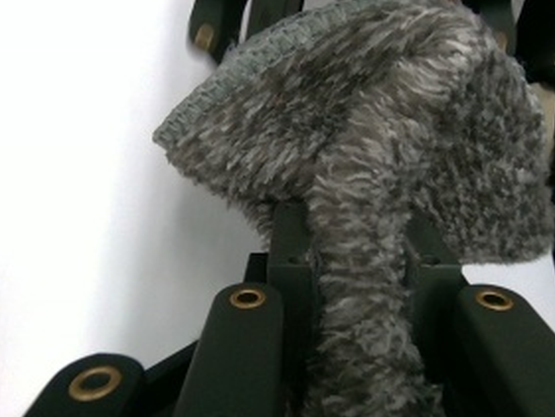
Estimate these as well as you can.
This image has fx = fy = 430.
the sock located at (x=362, y=133) distance from lens: 8.1 centimetres
the surface at (x=46, y=50) depth from viewpoint: 22.2 centimetres
the surface at (x=234, y=125) range from camera: 9.1 centimetres
the surface at (x=32, y=293)/the surface at (x=309, y=251) farther from lens: The surface at (x=32, y=293)
distance from camera to the surface at (x=516, y=281): 17.1 centimetres
